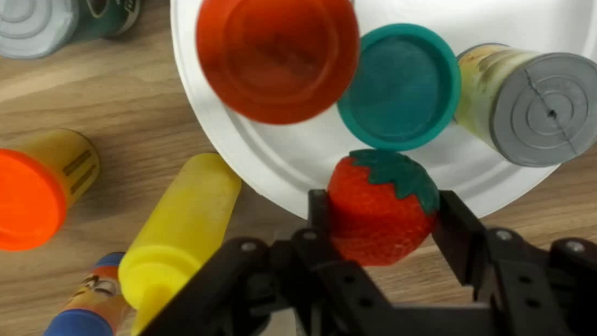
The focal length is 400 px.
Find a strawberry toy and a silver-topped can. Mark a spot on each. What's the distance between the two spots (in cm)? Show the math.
Strawberry toy: at (381, 188), depth ≈ 14.6 cm
Silver-topped can: at (534, 106), depth ≈ 15.3 cm
Offset across the image ≈ 6.7 cm
Depth offset = 15.3 - 14.6 = 0.7 cm
Total distance = √(offset across the image² + depth offset²) = √(6.7² + 0.7²) = 6.7 cm
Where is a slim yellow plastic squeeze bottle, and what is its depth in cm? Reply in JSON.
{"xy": [178, 240], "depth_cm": 15.6}
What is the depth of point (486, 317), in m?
0.093
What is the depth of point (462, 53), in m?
0.206
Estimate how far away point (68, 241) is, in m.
0.254
